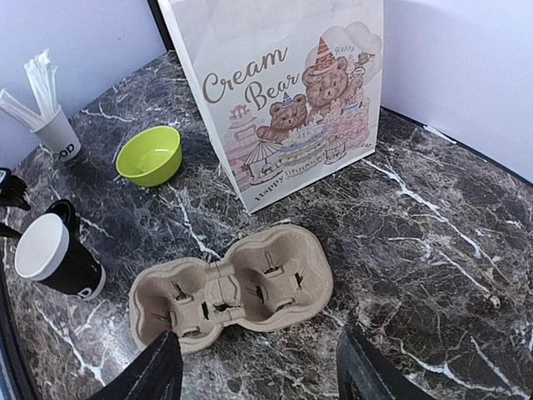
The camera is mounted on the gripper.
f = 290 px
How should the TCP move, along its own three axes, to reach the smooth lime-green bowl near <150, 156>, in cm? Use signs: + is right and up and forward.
(-18.8, -4.3, 38.7)
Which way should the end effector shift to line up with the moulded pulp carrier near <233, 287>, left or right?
left
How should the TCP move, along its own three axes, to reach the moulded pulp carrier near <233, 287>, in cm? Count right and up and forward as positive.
(-2.6, -10.6, 14.4)
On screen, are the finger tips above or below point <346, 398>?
above
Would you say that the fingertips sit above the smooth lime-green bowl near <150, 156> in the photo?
no
